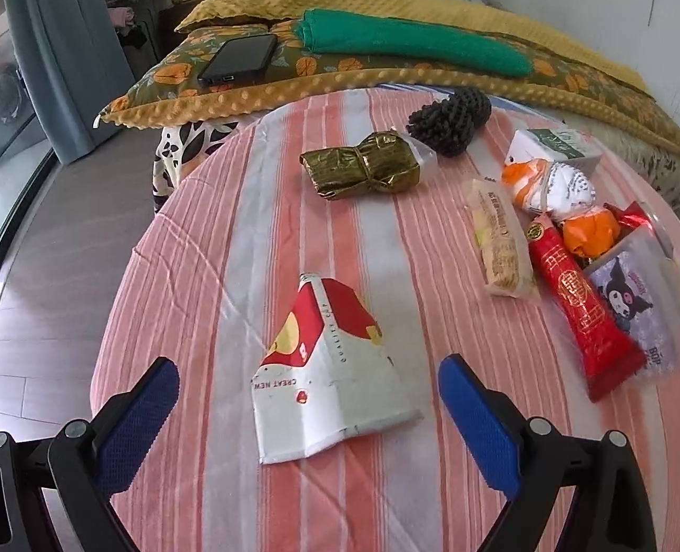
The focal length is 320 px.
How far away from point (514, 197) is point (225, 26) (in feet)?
2.11

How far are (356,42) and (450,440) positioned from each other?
0.39 meters

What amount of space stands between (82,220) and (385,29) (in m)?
1.08

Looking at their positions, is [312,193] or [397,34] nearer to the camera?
[312,193]

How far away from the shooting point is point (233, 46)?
0.34 metres

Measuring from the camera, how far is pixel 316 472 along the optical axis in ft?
0.40

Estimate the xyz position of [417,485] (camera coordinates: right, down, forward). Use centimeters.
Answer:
(3.7, 9.3, 11.9)

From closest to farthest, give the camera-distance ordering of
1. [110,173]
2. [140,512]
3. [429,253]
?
[140,512]
[429,253]
[110,173]

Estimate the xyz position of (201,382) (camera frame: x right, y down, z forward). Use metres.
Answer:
(-0.066, 0.052, 0.140)

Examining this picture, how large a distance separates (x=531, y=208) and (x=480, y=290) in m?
0.09

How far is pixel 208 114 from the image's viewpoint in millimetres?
321

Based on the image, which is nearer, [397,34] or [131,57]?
[397,34]

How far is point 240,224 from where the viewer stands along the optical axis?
19.9cm

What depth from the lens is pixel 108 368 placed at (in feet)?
0.45

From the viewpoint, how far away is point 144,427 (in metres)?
0.07

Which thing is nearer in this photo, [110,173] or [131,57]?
[110,173]

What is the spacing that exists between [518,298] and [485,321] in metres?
0.03

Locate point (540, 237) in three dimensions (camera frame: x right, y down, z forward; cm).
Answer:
(13.2, -2.5, 18.2)

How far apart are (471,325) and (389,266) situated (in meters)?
0.06

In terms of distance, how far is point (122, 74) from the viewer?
1.06 m

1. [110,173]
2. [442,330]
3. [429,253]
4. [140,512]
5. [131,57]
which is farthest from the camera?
[131,57]

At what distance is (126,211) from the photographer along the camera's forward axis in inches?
33.66

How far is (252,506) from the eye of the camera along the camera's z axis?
109 millimetres
